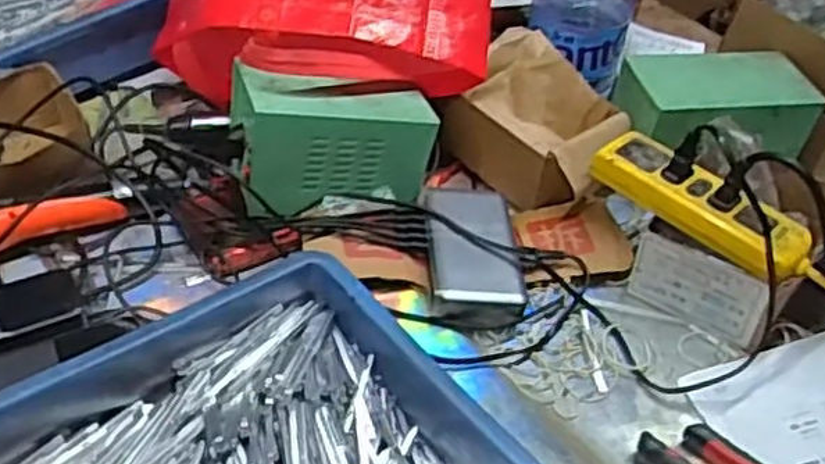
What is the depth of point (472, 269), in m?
0.721
